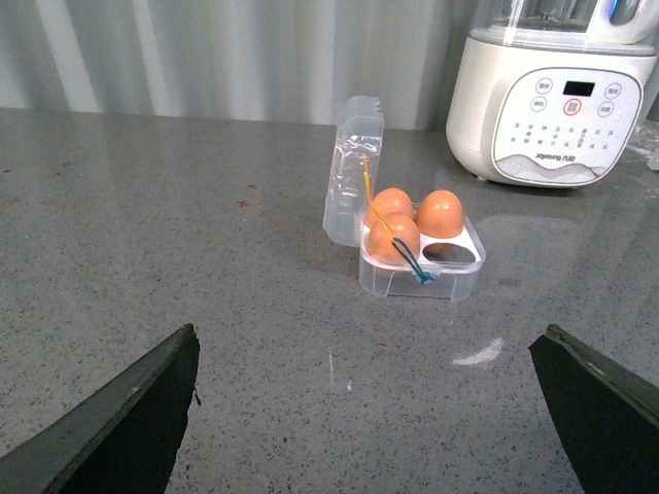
depth of the spot at (517, 413)
Answer in centimeters.
24.5

depth of the spot at (145, 458)
Answer in centimeters.
7.7

depth of the spot at (60, 82)
Answer in centimeters.
72.0

depth of the spot at (333, 118)
Answer in centimeters.
74.6

depth of the spot at (275, 471)
Answer in centimeters.
20.8

